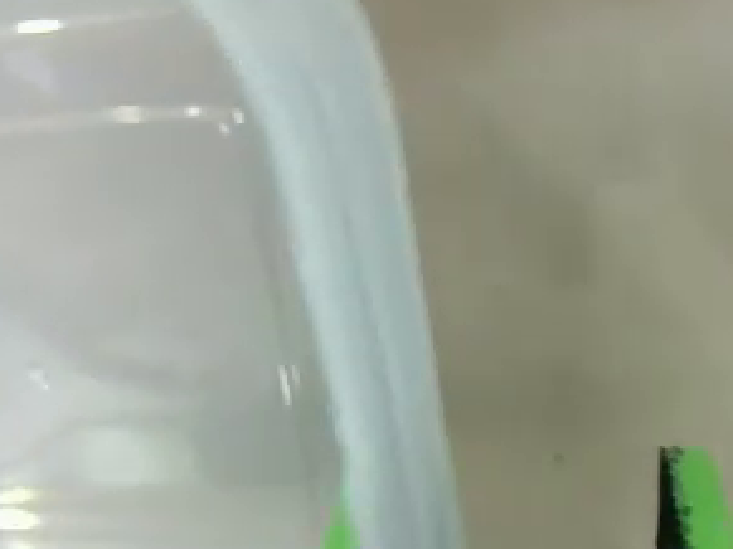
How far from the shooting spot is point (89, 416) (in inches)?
8.40

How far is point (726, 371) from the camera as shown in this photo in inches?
7.30

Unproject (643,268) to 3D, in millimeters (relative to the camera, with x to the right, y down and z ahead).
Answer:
(56, -1, 180)

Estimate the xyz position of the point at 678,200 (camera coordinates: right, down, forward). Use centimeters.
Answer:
(6.1, -1.5, 17.3)

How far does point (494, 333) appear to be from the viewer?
191 millimetres

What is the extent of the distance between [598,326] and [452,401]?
3.6 centimetres

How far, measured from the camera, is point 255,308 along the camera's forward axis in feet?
0.64

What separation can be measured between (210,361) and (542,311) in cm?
7.4

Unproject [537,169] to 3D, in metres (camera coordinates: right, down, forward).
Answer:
(0.033, -0.021, 0.176)

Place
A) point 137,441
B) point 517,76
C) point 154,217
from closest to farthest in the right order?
point 517,76, point 154,217, point 137,441

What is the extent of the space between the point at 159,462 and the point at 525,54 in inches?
4.94

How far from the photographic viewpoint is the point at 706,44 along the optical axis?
16.1cm

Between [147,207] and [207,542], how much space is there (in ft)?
0.28

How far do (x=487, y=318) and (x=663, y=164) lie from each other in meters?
0.05

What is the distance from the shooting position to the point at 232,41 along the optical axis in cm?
16.9

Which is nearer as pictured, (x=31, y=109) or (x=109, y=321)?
(x=31, y=109)

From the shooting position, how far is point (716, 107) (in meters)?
0.17

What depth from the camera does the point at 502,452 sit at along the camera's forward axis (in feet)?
0.66

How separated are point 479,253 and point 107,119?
0.265 feet

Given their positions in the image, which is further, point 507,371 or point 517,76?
point 507,371

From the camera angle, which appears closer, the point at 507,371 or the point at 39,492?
the point at 507,371

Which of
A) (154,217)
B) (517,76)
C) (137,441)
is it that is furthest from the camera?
(137,441)

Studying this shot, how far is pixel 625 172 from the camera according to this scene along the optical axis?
0.17 m
